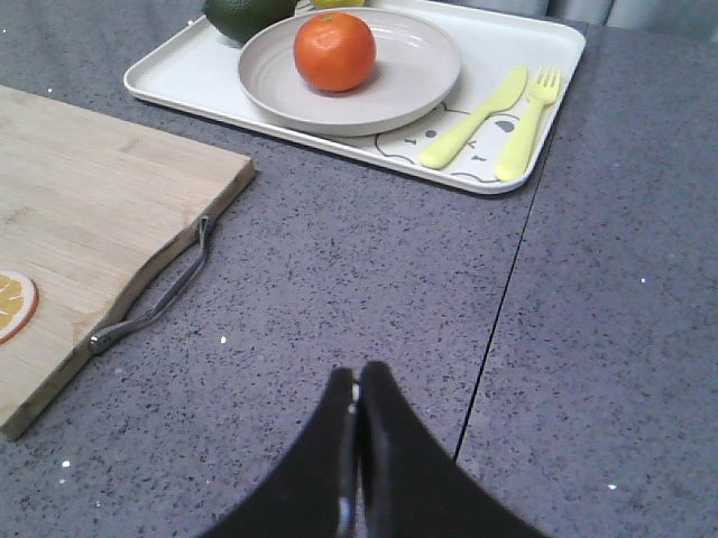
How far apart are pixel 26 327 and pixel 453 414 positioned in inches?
9.76

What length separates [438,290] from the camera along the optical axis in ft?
1.15

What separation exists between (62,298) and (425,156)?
0.27 m

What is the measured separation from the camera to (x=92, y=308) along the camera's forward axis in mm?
330

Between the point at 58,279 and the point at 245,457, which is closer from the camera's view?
the point at 245,457

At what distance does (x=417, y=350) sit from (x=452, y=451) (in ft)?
0.20

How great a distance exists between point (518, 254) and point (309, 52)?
24.4cm

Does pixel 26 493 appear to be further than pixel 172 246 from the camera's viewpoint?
No

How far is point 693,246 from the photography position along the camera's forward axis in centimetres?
37.0

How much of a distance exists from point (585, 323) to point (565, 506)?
110 mm

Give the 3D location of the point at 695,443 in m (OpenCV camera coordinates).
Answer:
(0.171, 0.094, 0.280)

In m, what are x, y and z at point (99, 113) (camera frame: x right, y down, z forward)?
(-0.216, -0.120, 0.469)

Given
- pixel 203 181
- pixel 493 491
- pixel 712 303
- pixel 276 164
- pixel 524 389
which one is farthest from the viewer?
pixel 276 164

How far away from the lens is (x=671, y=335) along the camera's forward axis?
32.4 cm

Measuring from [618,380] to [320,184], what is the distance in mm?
243

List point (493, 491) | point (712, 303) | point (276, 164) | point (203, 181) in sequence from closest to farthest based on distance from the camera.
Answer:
point (493, 491) → point (712, 303) → point (203, 181) → point (276, 164)

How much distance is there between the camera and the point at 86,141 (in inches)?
17.43

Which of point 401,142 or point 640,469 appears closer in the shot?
point 640,469

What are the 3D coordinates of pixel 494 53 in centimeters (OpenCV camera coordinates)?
(13.5, -19.7, 54.0)

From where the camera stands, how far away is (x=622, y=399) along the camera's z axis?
29.8cm

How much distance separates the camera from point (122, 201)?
15.52 inches

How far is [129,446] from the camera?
0.29 metres

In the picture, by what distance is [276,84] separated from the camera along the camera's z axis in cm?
51.5
